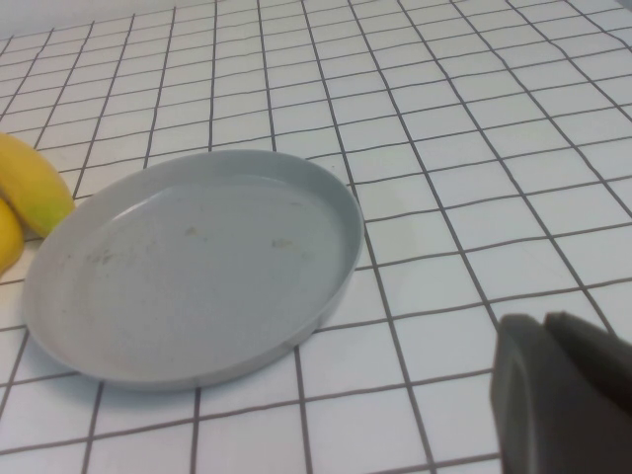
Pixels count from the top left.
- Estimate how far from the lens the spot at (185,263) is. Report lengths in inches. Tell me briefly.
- Seen from the camera, the spot at (185,263) lies at a depth of 13.9 inches.
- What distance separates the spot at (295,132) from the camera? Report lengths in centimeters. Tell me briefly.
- The spot at (295,132) lies at roughly 45.4 centimeters from the camera.
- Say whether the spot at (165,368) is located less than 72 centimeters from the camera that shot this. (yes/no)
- yes
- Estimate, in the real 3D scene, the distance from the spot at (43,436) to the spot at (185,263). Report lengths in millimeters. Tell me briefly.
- A string stretched from the spot at (43,436) to the spot at (185,263) would measure 119 millimeters.
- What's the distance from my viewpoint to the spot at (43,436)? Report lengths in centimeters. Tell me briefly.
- The distance between the lens and the spot at (43,436) is 27.7 centimeters.
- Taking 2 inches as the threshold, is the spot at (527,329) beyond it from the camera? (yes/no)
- yes
